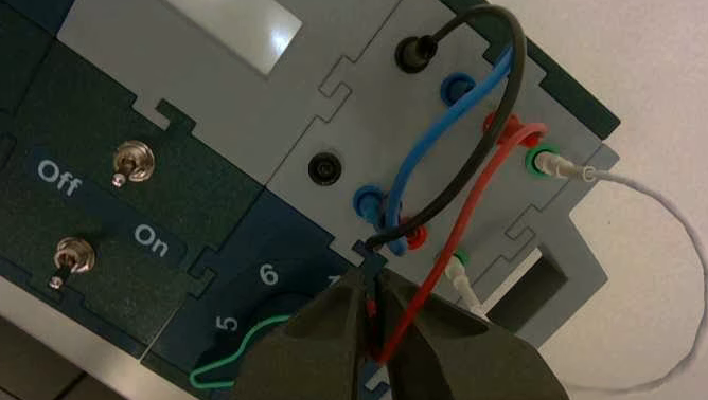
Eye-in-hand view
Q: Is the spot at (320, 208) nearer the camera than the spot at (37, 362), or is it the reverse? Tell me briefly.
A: The spot at (320, 208) is nearer.
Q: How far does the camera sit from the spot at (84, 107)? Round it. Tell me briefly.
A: The spot at (84, 107) sits about 0.18 metres away.
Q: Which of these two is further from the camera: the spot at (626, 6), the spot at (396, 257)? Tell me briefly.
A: The more distant is the spot at (626, 6).
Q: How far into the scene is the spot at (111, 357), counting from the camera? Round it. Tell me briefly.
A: About 0.31 metres from the camera.
